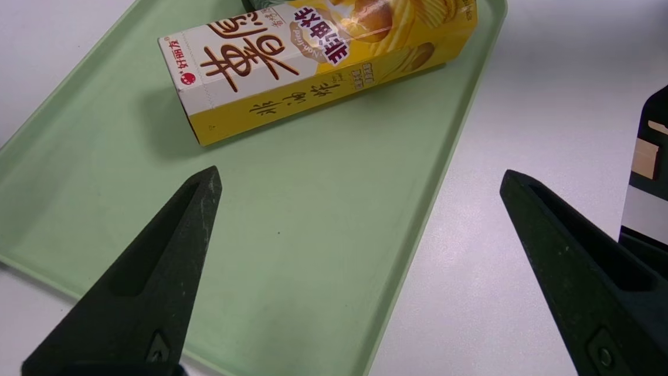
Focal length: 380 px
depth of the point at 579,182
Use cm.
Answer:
29.6 cm
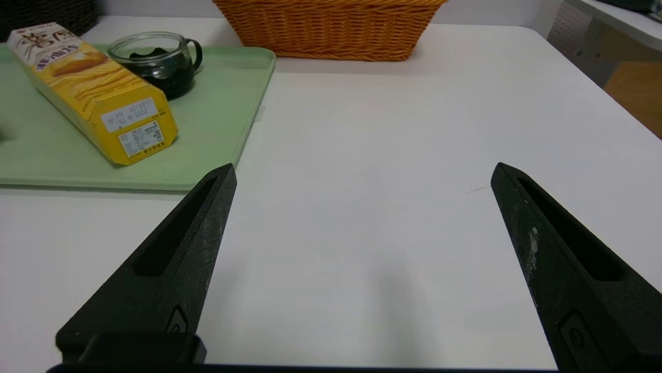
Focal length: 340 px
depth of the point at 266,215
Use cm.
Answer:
24.9 cm
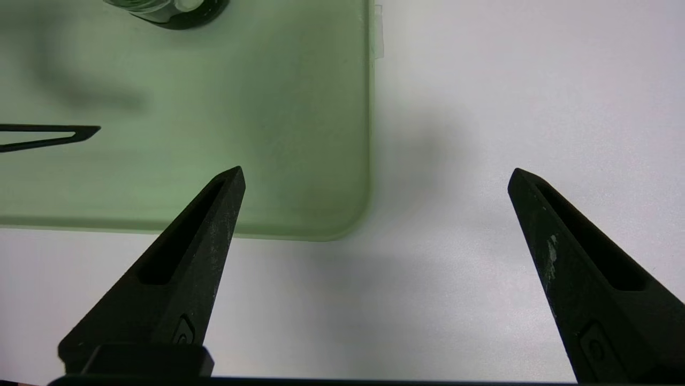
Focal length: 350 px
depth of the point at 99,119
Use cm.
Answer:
25.4 cm
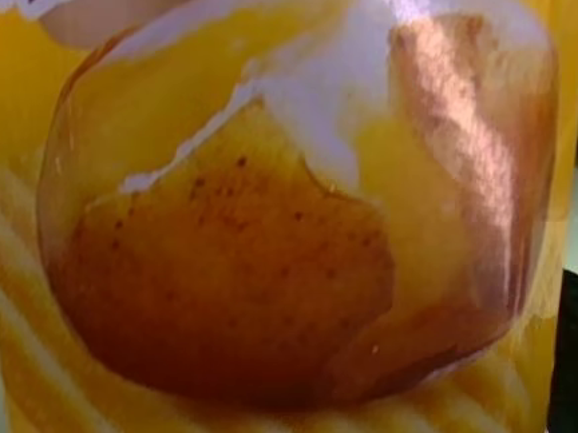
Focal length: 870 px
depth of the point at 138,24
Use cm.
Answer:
7.5 cm
